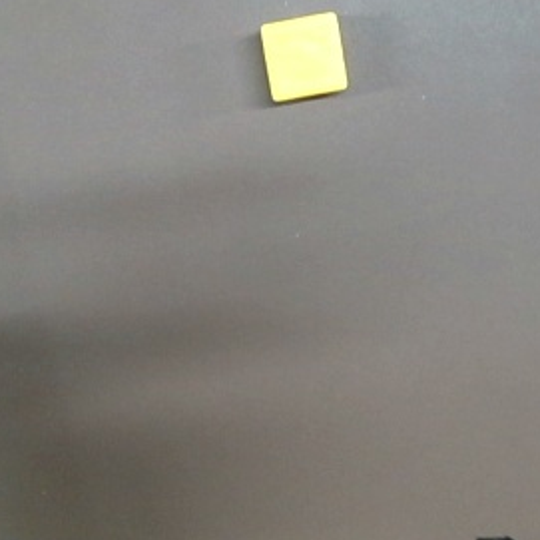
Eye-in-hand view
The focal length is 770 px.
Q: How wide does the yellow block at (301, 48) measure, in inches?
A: I'd say 2 in.
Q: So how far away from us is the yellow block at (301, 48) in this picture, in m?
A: 0.51 m.
